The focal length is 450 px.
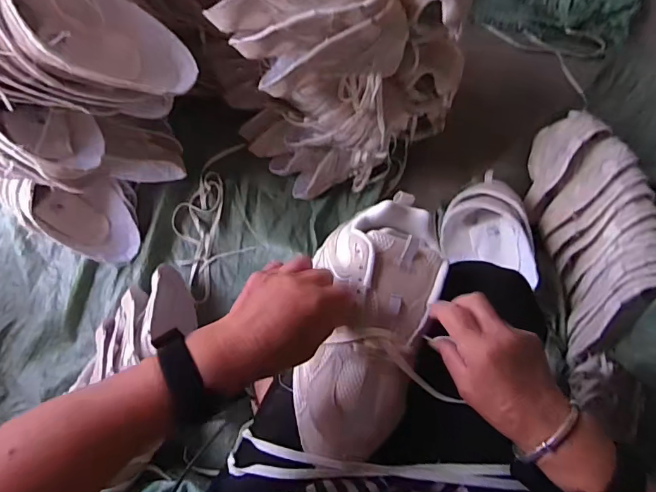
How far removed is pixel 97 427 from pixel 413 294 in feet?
0.912

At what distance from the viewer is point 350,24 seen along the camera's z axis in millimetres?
586

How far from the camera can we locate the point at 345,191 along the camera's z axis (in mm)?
980

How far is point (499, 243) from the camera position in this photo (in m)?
0.872

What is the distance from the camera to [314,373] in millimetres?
438

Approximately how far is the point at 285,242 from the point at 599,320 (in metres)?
0.584

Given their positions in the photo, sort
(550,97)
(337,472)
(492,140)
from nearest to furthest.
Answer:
(337,472)
(550,97)
(492,140)

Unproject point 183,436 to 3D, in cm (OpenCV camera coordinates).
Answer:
(-25.6, 33.5, 78.9)

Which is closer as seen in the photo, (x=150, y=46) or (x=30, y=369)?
(x=150, y=46)

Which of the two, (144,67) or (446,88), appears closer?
(144,67)

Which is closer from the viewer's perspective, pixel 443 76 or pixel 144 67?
pixel 144 67

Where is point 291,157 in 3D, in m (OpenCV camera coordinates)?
(-0.075, -0.180, 0.916)

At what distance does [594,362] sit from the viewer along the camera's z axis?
77.2cm

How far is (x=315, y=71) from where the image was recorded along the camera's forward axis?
2.084 ft

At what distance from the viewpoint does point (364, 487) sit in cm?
41.7

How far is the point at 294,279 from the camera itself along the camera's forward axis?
0.373 m

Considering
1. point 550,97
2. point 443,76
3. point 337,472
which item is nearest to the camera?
point 337,472

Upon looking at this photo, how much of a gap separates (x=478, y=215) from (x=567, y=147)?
8.21 inches

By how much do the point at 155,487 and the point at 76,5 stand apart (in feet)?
2.293

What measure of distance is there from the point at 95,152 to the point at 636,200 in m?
0.933

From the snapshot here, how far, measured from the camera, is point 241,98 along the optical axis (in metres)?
0.910

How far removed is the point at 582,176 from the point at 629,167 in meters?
0.077

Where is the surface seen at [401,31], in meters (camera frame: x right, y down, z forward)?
(0.105, -0.306, 0.640)
